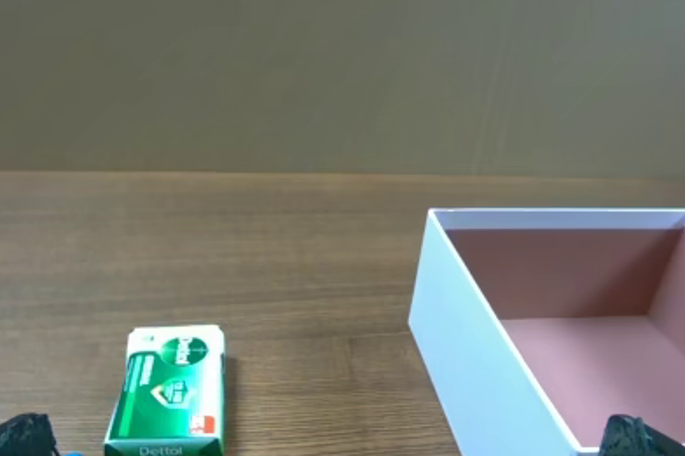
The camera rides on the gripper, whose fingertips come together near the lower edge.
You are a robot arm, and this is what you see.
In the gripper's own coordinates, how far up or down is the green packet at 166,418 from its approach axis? Down by 13.3 centimeters.
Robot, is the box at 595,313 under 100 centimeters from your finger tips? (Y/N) Y.
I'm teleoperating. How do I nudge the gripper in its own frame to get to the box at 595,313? Right by 20.0 centimeters, down by 16.3 centimeters, forward by 28.8 centimeters.
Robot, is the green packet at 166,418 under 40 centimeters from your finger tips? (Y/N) Y.
